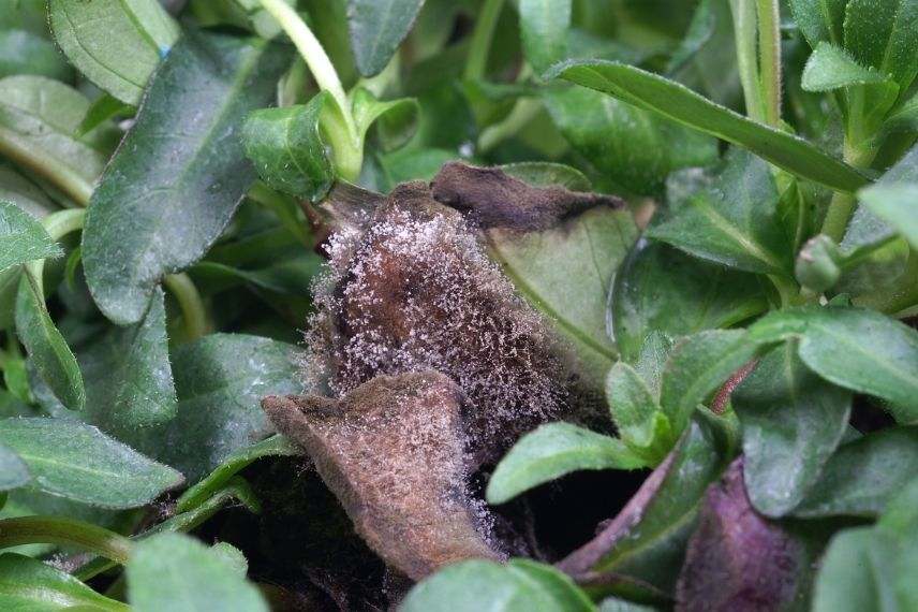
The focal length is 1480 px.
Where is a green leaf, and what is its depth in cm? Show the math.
Location: (711, 120)
Endpoints: (567, 62), (865, 183)
Size in the image = √((865 − 567)² + (183 − 62)²) = 322 px
Real size ≈ 3.0 cm
Distance from the camera = focal length × real size / size in the image = 1480 × 3.0 / 322 = 13.8 cm
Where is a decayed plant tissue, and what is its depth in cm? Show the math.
Location: (428, 361)
Endpoints: (386, 557), (467, 168)
Size in the image = √((467 − 386)² + (557 − 168)²) = 397 px
Real size ≈ 3.8 cm
Distance from the camera = focal length × real size / size in the image = 1480 × 3.8 / 397 = 14.2 cm
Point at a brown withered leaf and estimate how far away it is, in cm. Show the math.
Location: (434, 318)
Endpoints: (334, 238), (557, 412)
Size in the image = √((557 − 334)² + (412 − 238)²) = 283 px
Real size ≈ 2.7 cm
Distance from the camera = focal length × real size / size in the image = 1480 × 2.7 / 283 = 14.1 cm
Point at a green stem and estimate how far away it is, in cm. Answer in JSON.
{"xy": [843, 199], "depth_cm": 14.3}
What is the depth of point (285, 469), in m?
0.143
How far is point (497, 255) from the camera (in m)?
0.145
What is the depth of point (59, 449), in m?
0.134
